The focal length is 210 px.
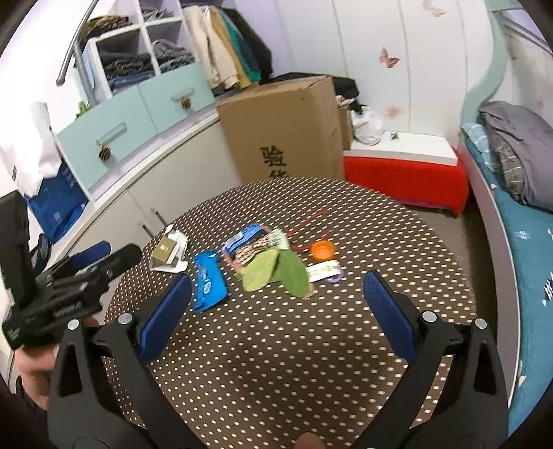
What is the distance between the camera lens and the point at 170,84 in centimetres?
70.5

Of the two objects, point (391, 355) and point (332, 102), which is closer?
point (391, 355)

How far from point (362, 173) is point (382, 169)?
0.122 m

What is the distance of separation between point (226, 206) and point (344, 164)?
0.858 meters

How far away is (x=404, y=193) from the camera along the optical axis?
3.530 feet

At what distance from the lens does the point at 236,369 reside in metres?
0.184

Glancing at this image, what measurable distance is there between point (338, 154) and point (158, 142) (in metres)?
0.806

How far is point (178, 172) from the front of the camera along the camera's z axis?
749 mm

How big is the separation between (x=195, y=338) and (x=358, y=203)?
31.2 cm

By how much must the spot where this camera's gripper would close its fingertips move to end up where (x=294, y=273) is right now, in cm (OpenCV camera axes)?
(1.9, 3.4, 11.5)

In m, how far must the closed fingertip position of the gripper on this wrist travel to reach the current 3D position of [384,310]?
0.068

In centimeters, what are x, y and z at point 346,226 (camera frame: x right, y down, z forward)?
(10.2, 1.9, 30.2)

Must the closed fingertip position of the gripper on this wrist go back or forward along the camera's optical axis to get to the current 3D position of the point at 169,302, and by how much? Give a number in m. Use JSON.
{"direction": "back", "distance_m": 0.049}

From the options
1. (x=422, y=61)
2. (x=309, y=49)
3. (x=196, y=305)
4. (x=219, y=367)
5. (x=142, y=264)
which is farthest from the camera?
(x=309, y=49)

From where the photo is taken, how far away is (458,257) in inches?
32.32

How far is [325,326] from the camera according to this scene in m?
0.202

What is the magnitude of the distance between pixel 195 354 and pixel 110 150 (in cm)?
69.8

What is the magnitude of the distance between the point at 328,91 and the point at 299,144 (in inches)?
11.34

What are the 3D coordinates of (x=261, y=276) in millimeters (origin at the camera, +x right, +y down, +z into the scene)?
(-21, 80, 260)

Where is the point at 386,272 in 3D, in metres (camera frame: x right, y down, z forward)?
(0.133, 0.072, 0.227)

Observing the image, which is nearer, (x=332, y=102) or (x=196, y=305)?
(x=196, y=305)

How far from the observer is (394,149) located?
1.019m

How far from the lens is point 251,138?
0.860 metres

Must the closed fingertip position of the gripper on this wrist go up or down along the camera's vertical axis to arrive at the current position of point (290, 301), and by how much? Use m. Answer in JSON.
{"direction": "down", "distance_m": 0.067}

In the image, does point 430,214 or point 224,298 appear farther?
point 430,214

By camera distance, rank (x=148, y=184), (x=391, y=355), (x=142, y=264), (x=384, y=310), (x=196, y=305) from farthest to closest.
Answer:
(x=148, y=184)
(x=142, y=264)
(x=196, y=305)
(x=391, y=355)
(x=384, y=310)

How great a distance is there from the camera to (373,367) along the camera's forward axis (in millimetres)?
152
